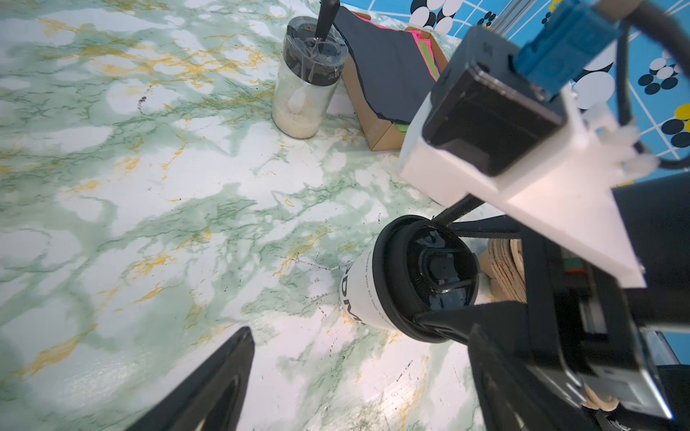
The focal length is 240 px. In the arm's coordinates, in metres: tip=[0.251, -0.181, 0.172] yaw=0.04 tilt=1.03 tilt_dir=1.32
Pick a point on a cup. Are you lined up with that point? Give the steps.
Cup: pixel (366, 295)
Where the gripper would land if lowered straight down: (281, 339)
Error right in the picture ≈ 0.045 m
Error up in the picture ≈ 0.028 m
Picture right, in the arm's axes = (cos(yaw), sin(yaw)) = (cos(0.04), sin(0.04)) = (0.999, 0.040)
Picture up, in the arm's axes = (-sin(yaw), cos(yaw)) = (-0.040, 0.999)
Move = error right × picture right + error up × picture up = 0.045 × (0.999, 0.040) + 0.028 × (-0.040, 0.999) = (0.044, 0.030) m
Goal = tip + move = (0.251, -0.181) + (0.044, 0.030) = (0.295, -0.151) m
Distance to move = √(0.044² + 0.030²) = 0.053 m
Lined up (within 0.02 m)? 0.053 ≥ 0.02, so no
